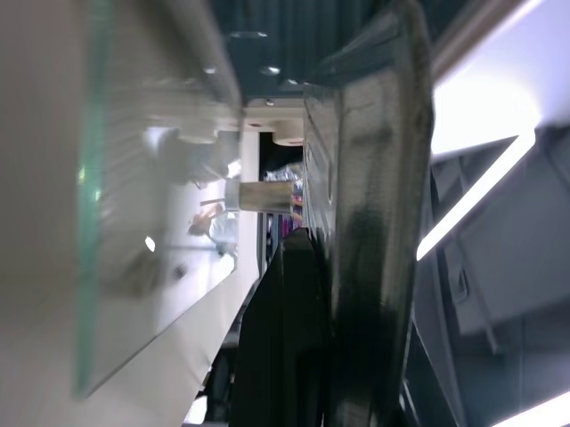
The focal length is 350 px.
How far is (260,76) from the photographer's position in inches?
11.78

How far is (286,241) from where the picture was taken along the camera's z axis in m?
0.080

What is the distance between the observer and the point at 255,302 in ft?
0.214

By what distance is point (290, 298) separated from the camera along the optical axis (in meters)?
0.063

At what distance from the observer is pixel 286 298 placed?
6.3cm

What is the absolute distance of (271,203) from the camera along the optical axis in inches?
19.61
